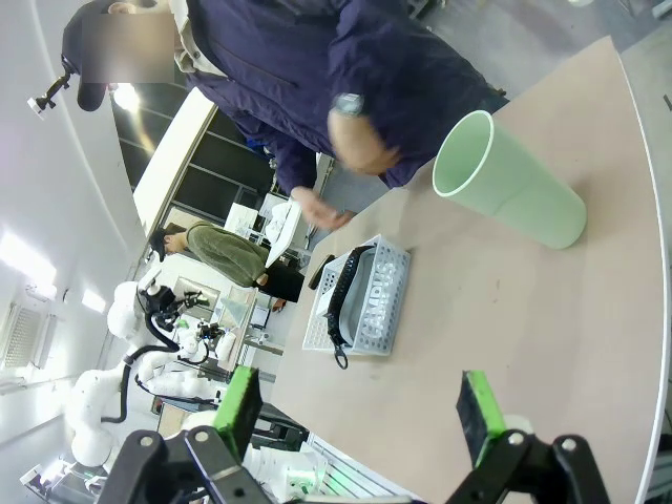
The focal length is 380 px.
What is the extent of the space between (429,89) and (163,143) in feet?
19.937

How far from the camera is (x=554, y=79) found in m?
0.445

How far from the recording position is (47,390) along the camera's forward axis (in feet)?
9.509

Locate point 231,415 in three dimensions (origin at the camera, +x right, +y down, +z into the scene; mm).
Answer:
(-36, 53, 120)

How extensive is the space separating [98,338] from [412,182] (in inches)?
207.19

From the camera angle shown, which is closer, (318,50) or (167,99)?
(318,50)

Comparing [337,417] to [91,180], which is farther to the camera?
[91,180]

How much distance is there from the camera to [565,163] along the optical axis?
39.2 cm

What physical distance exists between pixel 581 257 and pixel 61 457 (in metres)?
5.514

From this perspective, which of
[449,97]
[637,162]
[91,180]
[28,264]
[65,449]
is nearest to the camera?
[637,162]

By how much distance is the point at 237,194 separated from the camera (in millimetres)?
6086

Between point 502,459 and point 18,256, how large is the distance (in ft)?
9.526

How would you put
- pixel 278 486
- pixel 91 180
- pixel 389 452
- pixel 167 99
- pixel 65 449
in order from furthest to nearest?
pixel 167 99 → pixel 65 449 → pixel 91 180 → pixel 278 486 → pixel 389 452

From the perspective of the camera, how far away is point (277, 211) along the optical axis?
98.24 inches

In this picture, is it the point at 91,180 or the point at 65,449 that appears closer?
the point at 91,180

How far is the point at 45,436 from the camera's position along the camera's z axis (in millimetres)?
2940

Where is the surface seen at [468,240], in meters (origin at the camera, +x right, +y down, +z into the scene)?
(0.194, -0.029, 0.535)

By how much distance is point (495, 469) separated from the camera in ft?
0.301

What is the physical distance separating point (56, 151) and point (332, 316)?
2551mm

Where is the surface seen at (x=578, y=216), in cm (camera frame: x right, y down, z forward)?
(24.7, -4.5, 33.3)

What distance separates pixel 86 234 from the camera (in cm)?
320.0

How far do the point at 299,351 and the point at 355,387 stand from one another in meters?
0.443

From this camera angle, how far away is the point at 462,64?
2.211ft
